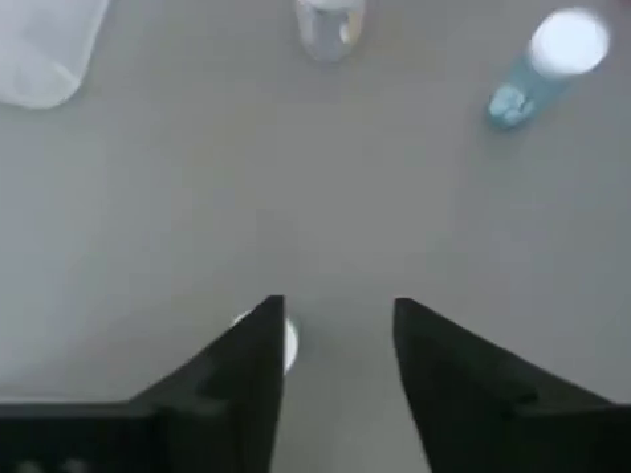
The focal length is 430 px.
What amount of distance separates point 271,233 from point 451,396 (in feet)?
0.500

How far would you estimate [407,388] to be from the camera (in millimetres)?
96

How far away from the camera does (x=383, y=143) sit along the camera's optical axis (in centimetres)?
22.0

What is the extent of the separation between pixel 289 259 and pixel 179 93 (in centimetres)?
10.8

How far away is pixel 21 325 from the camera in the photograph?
0.217 metres

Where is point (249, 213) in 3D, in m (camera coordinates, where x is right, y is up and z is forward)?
(-0.034, 0.012, 0.219)

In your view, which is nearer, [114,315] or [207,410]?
[207,410]

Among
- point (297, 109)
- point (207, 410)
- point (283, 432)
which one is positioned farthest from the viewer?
point (297, 109)

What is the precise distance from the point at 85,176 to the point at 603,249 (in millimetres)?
265

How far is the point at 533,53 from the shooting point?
0.171 meters

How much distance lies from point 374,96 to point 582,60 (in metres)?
0.093

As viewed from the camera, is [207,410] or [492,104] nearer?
[207,410]

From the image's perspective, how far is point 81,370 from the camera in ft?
0.696

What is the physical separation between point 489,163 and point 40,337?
246mm

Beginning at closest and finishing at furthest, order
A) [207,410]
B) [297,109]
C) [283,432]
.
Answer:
[207,410], [283,432], [297,109]

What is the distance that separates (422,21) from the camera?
0.745 ft

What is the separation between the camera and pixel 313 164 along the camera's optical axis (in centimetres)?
22.0

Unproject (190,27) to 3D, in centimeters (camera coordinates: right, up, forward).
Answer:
(-6.9, 11.5, 23.3)

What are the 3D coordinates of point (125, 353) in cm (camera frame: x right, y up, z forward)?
(-9.6, -5.9, 21.3)

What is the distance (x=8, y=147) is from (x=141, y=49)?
0.298ft

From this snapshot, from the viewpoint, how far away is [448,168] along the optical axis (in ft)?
0.712

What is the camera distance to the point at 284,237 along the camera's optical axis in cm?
21.6
